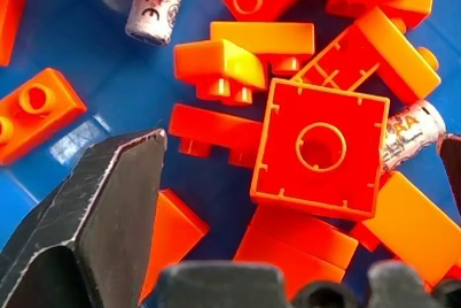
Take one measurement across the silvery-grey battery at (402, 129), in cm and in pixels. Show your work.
Physical size ≈ 1.3 cm
Opposite edges: (394, 115), (417, 152)
Size in pixels = √((417 - 394)² + (152 - 115)²) = 44 px
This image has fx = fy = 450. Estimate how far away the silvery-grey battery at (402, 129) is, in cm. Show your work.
Distance from the camera = focal length · physical size / size in pixels = 450 · 1.3 / 44 = 13.3 cm
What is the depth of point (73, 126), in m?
0.14
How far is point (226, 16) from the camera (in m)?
0.14
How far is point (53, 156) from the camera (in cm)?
13.5
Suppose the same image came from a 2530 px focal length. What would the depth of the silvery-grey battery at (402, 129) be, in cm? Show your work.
Distance from the camera = focal length · physical size / size in pixels = 2530 · 1.3 / 44 = 74.8 cm
